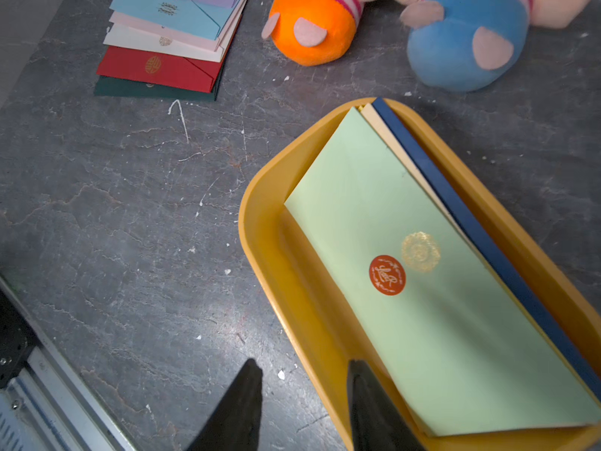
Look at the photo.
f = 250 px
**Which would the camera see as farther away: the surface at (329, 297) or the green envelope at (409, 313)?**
That would be the surface at (329, 297).

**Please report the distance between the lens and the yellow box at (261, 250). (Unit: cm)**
About 21.4cm from the camera.

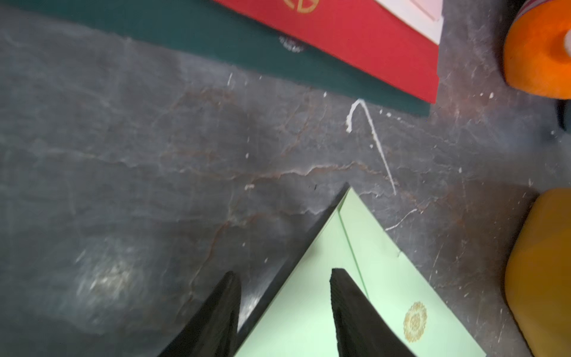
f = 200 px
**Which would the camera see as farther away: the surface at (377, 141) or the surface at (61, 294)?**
That would be the surface at (377, 141).

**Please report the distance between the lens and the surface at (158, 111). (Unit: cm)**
About 8.4cm from the camera.

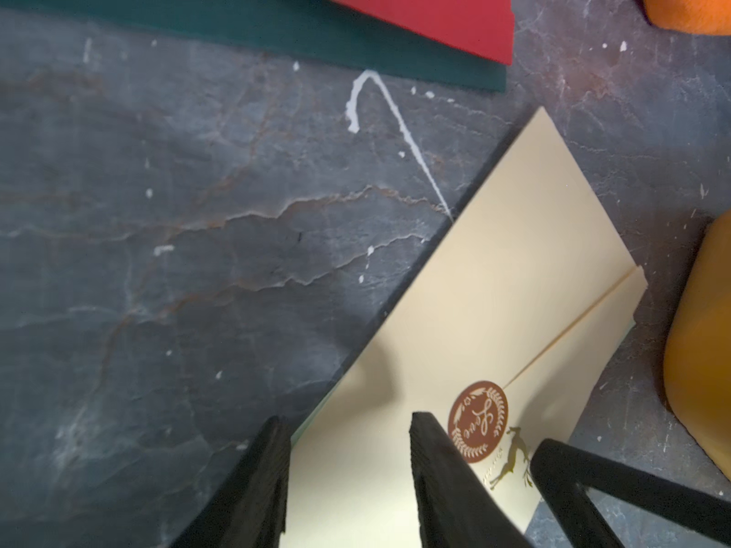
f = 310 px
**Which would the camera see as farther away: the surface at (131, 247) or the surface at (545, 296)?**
That would be the surface at (545, 296).

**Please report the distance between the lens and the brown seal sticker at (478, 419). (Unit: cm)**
About 13.1cm from the camera.

